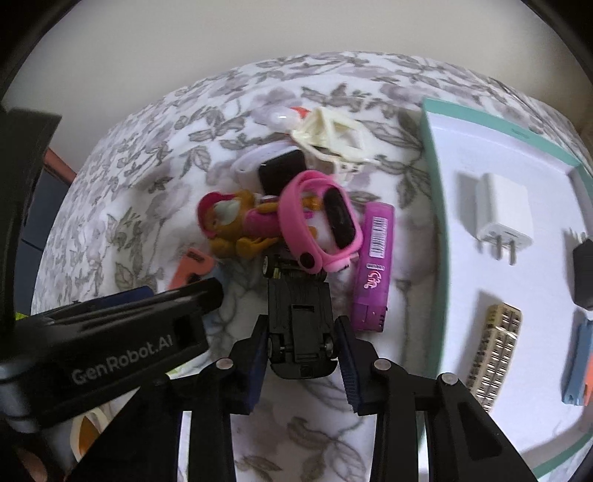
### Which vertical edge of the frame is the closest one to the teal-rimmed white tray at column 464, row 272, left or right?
right

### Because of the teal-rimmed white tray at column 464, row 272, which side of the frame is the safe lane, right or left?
left

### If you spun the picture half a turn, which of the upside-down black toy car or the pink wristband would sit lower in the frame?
the pink wristband

